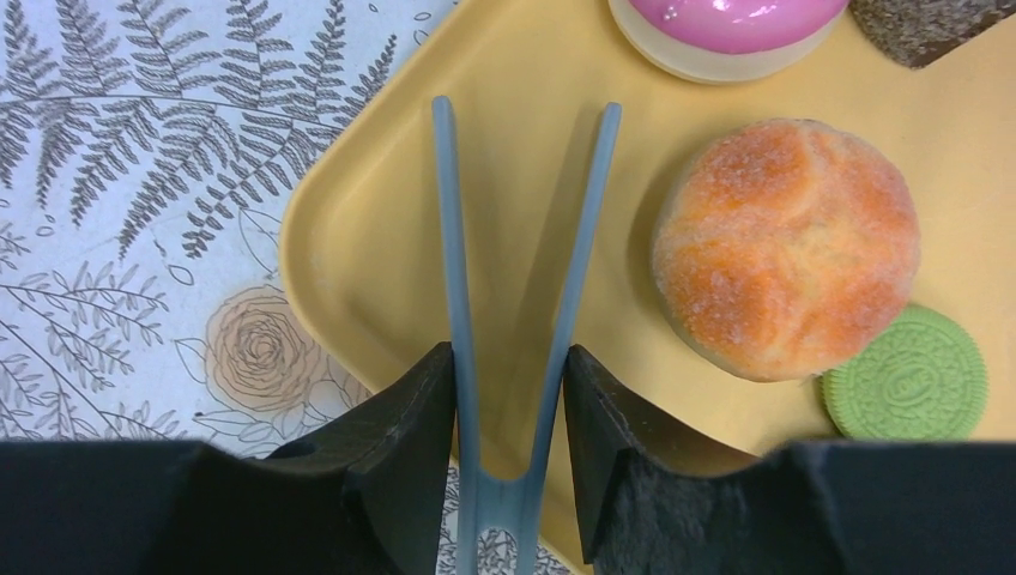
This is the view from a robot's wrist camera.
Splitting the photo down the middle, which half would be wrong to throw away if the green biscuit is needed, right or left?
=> Right.
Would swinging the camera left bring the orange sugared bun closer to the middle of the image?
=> No.
